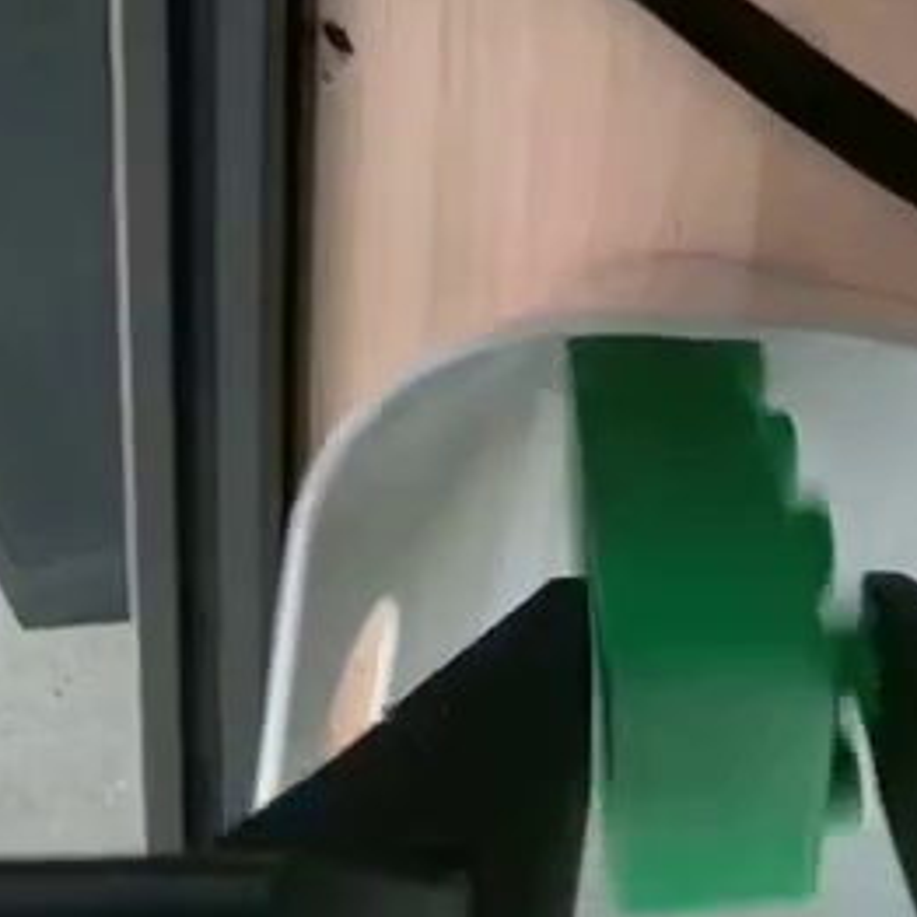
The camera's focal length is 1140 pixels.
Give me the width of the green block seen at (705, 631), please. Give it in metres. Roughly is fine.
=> 0.02m.
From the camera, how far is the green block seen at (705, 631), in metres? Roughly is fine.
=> 0.09m.
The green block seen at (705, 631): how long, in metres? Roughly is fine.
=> 0.06m.
